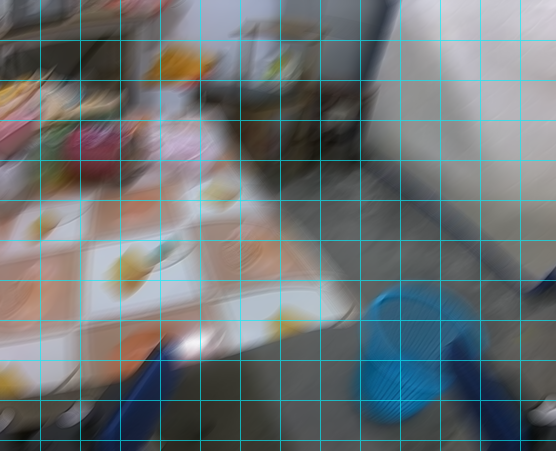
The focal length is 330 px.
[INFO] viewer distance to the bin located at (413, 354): 705 mm
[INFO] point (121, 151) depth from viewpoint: 334 mm
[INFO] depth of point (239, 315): 220 mm
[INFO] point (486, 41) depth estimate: 1093 mm
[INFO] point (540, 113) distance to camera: 927 mm
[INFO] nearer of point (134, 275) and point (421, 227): Point (134, 275)
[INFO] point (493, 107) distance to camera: 1125 mm
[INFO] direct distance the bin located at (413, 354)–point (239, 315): 650 mm
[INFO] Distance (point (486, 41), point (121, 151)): 1537 mm
